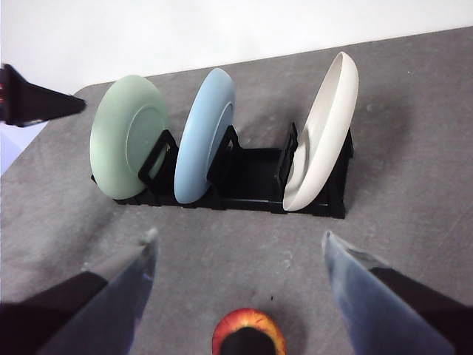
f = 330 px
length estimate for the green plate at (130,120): 185 millimetres
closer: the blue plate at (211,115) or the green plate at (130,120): the blue plate
